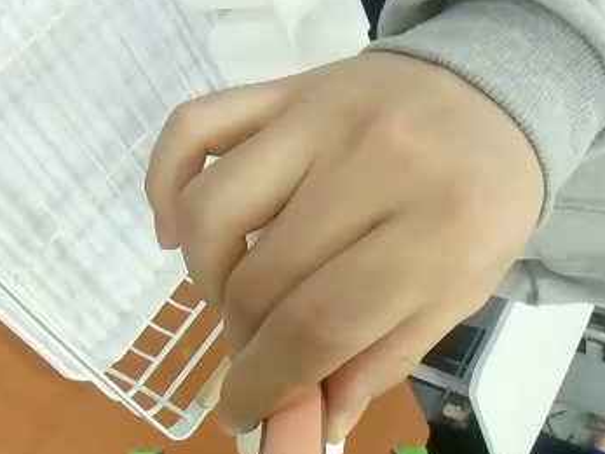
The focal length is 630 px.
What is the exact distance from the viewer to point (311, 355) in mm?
169

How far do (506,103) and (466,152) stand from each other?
0.028 metres

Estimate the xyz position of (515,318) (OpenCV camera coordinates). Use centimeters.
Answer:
(40.4, 16.5, 114.2)

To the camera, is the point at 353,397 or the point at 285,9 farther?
the point at 285,9

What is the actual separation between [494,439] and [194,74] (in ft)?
3.273

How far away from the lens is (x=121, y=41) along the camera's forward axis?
0.457m

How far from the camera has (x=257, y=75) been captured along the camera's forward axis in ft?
1.503

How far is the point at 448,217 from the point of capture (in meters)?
0.174

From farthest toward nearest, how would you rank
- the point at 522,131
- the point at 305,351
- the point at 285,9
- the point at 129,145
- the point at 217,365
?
the point at 217,365 > the point at 129,145 > the point at 285,9 > the point at 522,131 > the point at 305,351

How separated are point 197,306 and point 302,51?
25.8 centimetres

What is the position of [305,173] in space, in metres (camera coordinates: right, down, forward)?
(0.001, -0.016, 0.184)

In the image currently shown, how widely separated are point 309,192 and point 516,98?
0.245 ft

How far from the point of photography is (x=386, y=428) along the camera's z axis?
0.904 metres

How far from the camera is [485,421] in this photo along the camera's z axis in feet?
3.683

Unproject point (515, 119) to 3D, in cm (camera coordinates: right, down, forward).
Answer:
(6.7, -3.5, 19.2)

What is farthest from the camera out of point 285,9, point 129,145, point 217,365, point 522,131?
point 217,365

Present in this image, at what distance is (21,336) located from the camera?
429 millimetres

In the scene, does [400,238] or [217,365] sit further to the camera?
[217,365]

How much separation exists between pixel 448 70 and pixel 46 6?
1.064ft

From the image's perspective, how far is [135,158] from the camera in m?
0.487

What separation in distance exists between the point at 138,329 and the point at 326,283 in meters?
0.384

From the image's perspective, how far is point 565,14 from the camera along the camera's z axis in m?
0.204

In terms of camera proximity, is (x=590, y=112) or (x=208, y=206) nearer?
(x=208, y=206)
